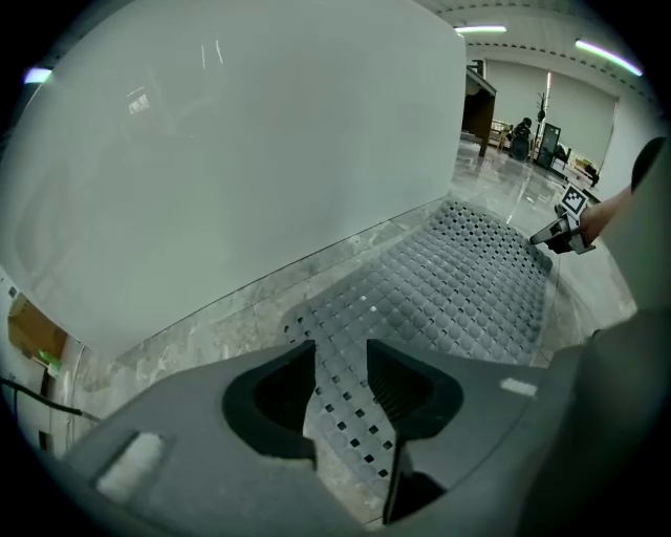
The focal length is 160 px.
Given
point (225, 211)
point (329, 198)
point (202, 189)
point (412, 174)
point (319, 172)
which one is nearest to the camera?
point (202, 189)

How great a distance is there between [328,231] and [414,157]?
0.299 meters

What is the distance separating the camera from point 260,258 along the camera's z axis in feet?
1.013

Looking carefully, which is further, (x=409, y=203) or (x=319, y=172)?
(x=409, y=203)

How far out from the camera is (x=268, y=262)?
32.7 cm

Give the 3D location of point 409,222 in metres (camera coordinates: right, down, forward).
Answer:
(0.206, -0.124, 0.428)

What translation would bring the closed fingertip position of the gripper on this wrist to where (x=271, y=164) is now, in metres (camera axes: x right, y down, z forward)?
(-0.112, -0.210, 0.099)

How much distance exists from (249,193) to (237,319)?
244 millimetres

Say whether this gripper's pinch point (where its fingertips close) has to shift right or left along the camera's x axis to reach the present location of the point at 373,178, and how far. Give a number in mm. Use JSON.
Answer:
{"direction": "right", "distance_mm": 72}

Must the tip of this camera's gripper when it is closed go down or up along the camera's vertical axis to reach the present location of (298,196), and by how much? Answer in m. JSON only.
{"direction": "up", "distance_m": 0.178}

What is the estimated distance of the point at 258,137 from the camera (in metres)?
0.175

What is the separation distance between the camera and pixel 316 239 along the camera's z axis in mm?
356

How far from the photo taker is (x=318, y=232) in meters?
0.345

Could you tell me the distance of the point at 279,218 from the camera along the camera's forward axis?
0.911ft

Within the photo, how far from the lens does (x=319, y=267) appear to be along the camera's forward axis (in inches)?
13.86

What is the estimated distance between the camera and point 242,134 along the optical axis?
16.1cm

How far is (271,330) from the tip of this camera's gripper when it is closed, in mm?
215

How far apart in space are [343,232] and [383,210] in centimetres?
13.0

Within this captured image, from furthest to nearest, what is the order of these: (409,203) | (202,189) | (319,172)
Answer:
1. (409,203)
2. (319,172)
3. (202,189)

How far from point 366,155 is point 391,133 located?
82 mm

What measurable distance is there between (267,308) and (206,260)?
0.496ft

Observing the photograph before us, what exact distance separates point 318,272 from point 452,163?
0.602 m

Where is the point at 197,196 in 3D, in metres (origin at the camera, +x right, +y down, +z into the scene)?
(-0.209, -0.102, 0.177)

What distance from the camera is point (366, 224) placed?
16.13 inches

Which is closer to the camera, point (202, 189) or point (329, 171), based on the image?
point (202, 189)

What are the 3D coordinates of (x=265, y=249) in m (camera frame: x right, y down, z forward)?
(-0.147, -0.033, 0.302)
